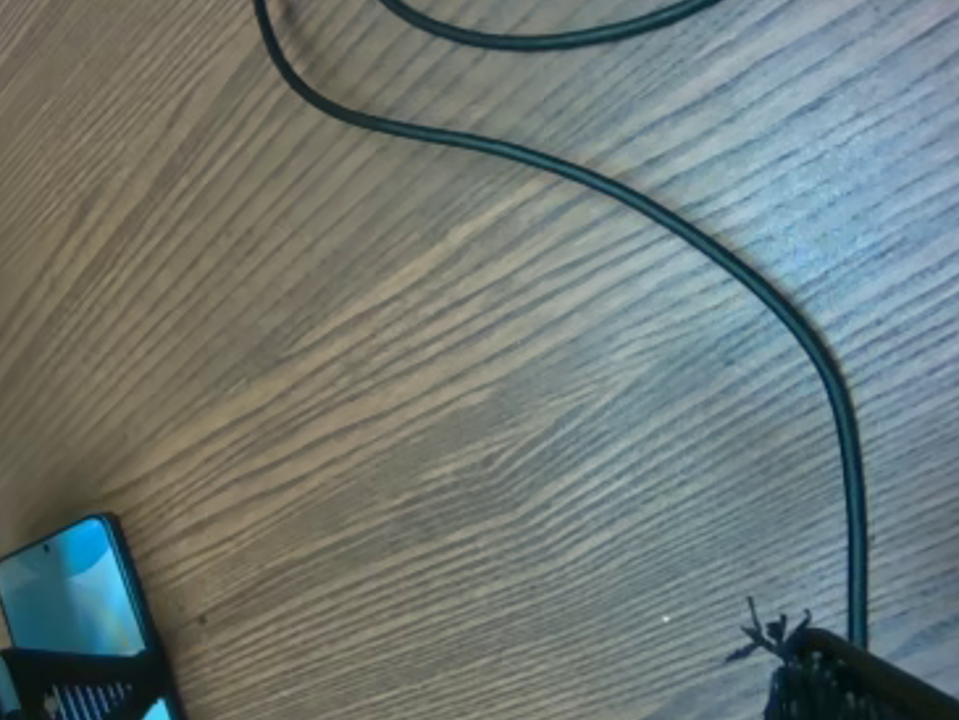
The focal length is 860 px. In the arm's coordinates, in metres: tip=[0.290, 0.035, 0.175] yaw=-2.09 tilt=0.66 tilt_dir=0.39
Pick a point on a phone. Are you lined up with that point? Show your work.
Phone: at (64, 584)
Where the gripper would land if it went straight down: (696, 454)
Error right in the image ≈ -0.275 m
Error up in the image ≈ -0.085 m
Image right, in the arm's axes = (cos(yaw), sin(yaw)) = (cos(-2.09), sin(-2.09)) = (-0.496, -0.868)
Image up, in the arm's axes = (-sin(yaw), cos(yaw)) = (0.868, -0.496)
Move = error right · image right + error up · image up = -0.275 · (-0.496, -0.868) + (-0.085) · (0.868, -0.496) = (0.063, 0.281) m
New position = tip + move = (0.290, 0.035) + (0.063, 0.281) = (0.353, 0.316) m
Length of the move = √(0.063² + 0.281²) = 0.288 m
Lined up (within 0.02 m)? 0.288 ≥ 0.02, so no
